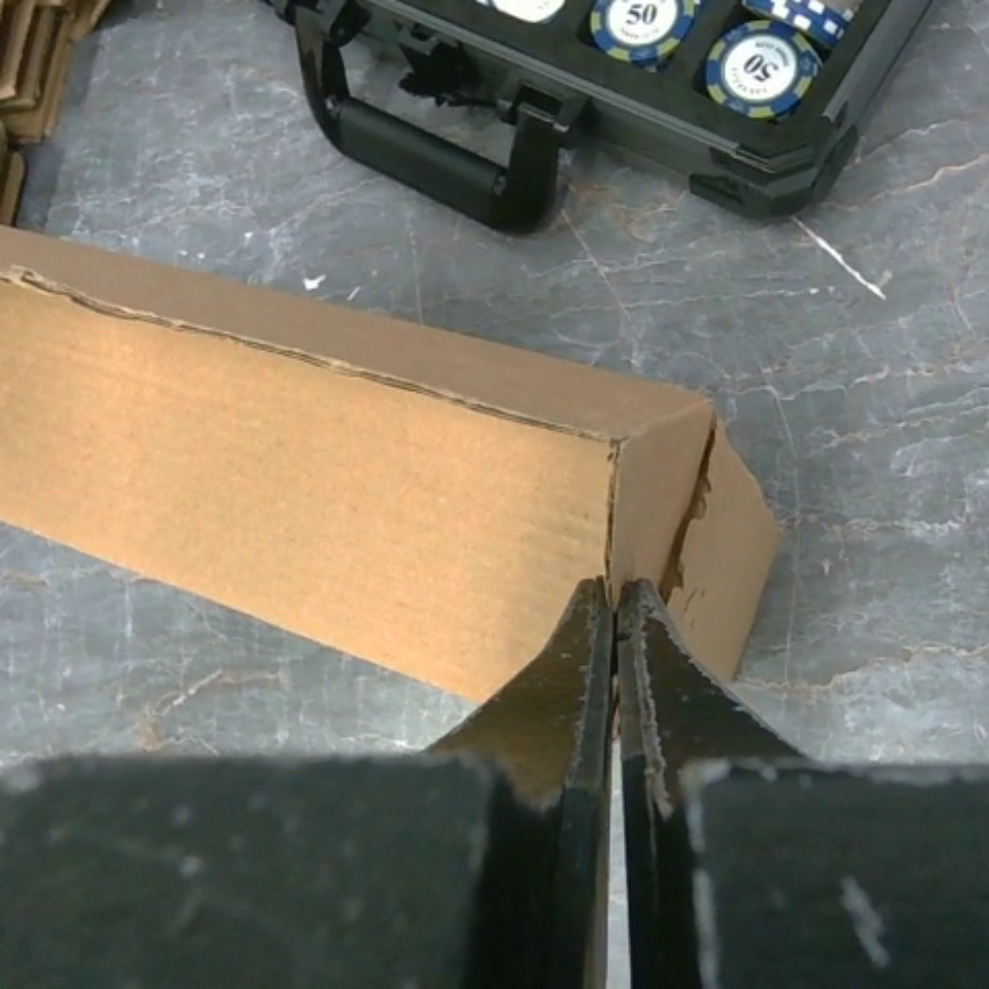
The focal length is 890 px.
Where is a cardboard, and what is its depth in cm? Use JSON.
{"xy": [359, 472], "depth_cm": 17.2}
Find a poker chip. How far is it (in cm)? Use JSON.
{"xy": [761, 71], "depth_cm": 32.6}
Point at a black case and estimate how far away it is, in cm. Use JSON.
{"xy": [487, 60], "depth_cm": 35.2}
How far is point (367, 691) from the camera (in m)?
0.367
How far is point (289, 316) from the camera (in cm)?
18.8
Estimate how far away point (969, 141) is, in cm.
35.9
